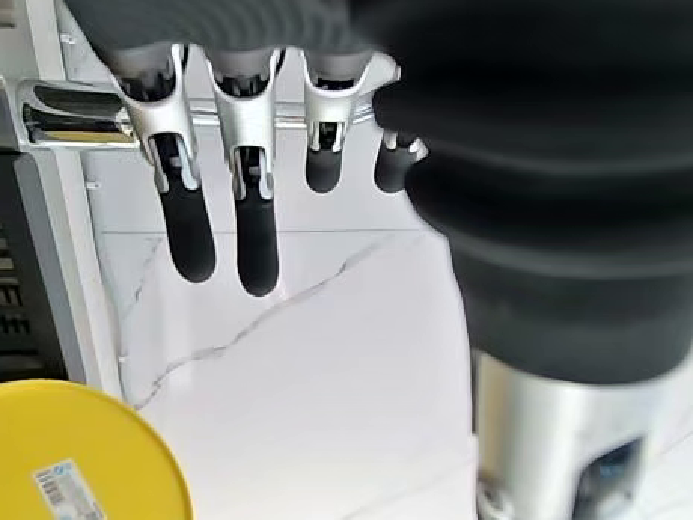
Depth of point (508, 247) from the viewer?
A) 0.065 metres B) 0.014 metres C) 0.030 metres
A
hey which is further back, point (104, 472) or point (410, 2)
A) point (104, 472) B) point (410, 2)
A
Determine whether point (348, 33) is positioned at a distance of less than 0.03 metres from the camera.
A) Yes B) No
B
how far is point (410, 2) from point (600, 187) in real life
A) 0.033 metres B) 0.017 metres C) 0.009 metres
A
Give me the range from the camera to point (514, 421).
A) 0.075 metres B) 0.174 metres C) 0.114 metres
A
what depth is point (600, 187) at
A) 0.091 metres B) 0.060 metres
B
